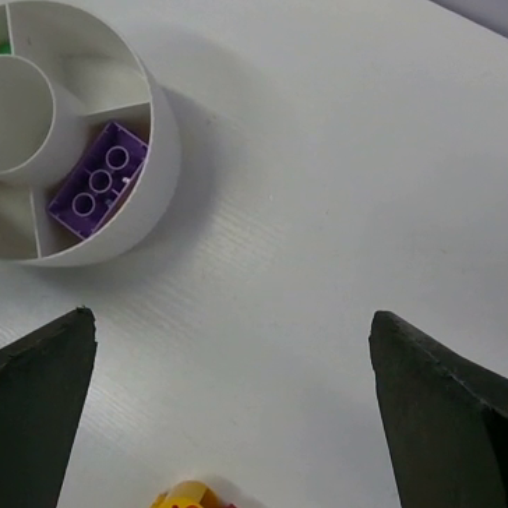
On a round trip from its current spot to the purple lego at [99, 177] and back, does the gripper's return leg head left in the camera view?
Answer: No
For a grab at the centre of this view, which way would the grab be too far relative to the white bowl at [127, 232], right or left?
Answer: Right
